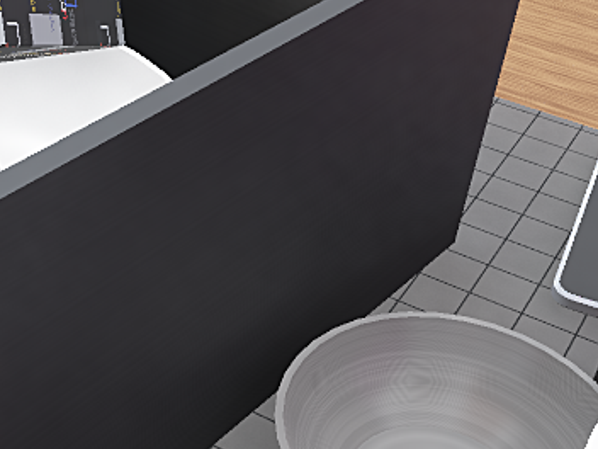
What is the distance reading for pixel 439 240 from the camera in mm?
553

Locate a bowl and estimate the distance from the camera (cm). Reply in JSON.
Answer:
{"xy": [437, 443], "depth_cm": 45.7}

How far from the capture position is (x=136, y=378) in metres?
0.370

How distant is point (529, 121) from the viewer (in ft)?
2.217

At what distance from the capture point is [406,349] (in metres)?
0.466

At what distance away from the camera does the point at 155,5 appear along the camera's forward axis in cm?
61.4

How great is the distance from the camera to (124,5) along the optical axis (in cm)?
62.8

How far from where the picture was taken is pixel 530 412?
1.500ft
